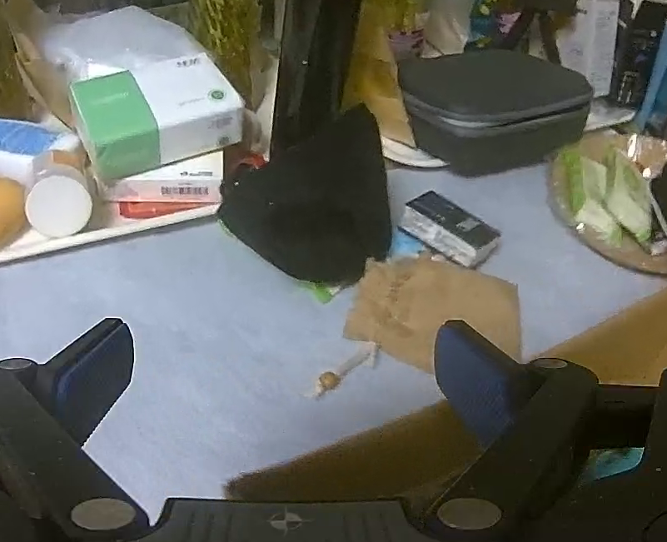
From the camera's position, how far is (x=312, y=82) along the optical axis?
0.50 metres

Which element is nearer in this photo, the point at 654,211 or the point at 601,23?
the point at 654,211

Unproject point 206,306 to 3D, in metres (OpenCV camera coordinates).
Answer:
(-0.092, 0.027, 0.442)

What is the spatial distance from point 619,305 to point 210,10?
1.549 feet

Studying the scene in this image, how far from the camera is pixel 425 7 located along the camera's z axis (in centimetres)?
69.1

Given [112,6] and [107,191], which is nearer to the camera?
[107,191]

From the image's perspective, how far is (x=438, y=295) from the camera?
0.45m

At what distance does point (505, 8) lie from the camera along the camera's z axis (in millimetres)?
705

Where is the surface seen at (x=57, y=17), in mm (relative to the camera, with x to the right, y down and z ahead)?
(-294, -266, 570)

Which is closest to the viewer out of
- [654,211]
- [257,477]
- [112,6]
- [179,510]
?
[179,510]

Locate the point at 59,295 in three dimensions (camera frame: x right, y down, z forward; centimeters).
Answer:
(-20.0, 2.2, 42.3)

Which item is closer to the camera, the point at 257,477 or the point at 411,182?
the point at 257,477

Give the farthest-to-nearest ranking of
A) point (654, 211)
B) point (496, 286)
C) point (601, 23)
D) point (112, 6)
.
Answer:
point (112, 6) → point (601, 23) → point (654, 211) → point (496, 286)

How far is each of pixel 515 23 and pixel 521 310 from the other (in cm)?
41.5

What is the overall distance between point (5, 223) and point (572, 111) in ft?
1.78

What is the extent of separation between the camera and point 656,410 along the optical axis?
86 mm

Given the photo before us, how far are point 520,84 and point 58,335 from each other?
49.4 cm

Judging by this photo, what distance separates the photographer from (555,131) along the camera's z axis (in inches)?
23.40

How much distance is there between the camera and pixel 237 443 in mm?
366

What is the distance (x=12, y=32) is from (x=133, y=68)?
140 mm

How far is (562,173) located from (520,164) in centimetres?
4.6

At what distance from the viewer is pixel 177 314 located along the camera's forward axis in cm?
43.1

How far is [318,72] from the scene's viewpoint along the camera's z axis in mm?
497
